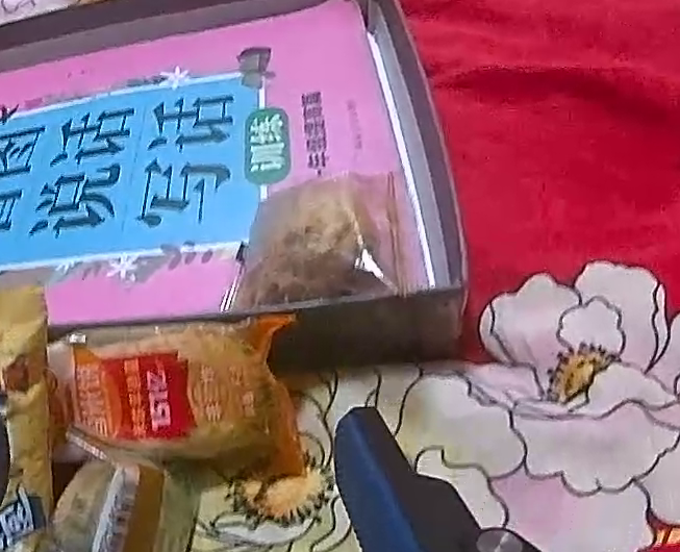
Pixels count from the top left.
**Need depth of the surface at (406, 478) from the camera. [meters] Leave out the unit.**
0.100

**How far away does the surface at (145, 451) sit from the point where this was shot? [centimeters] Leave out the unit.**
17.3

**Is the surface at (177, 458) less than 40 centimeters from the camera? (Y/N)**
Y

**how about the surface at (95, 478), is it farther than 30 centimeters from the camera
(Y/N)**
N

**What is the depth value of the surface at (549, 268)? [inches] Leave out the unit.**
8.5

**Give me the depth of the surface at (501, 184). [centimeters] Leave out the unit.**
25.0

